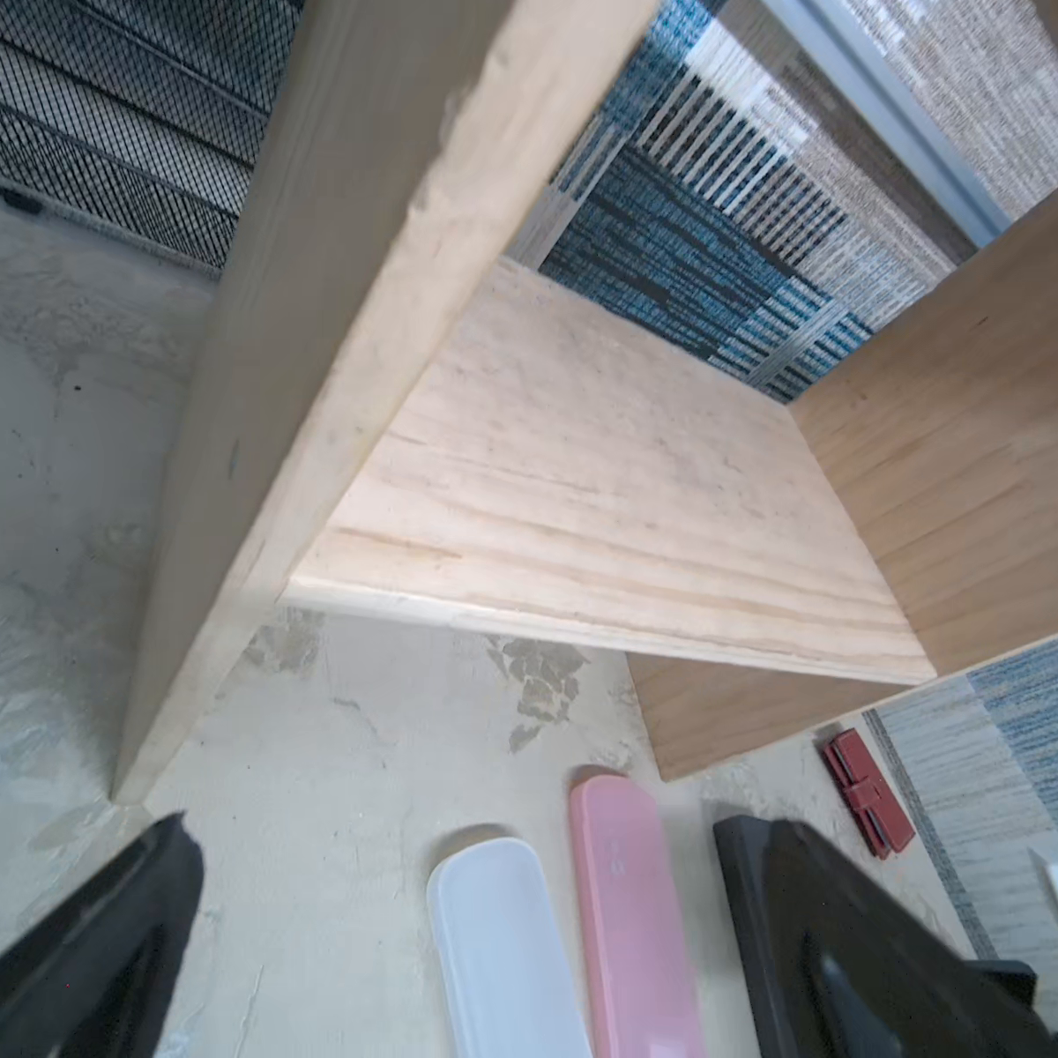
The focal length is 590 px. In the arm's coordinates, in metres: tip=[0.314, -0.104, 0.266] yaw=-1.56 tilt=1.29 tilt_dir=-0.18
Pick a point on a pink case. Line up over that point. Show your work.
Pink case: pixel (646, 1023)
Where the gripper would land: (167, 1016)
Error right in the picture ≈ 0.271 m
Error up in the picture ≈ 0.010 m
Picture right, in the arm's axes = (cos(yaw), sin(yaw)) = (cos(-1.56), sin(-1.56)) = (0.011, -1.000)
Picture up, in the arm's axes = (-sin(yaw), cos(yaw)) = (1.000, 0.011)
Move = error right · picture right + error up · picture up = 0.271 · (0.011, -1.000) + 0.010 · (1.000, 0.011) = (0.013, -0.271) m
Goal = tip + move = (0.314, -0.104) + (0.013, -0.271) = (0.327, -0.375) m
Length of the move = √(0.013² + (-0.271)²) = 0.271 m
Lined up before moving (within 0.02 m)? 0.271 ≥ 0.02, so no
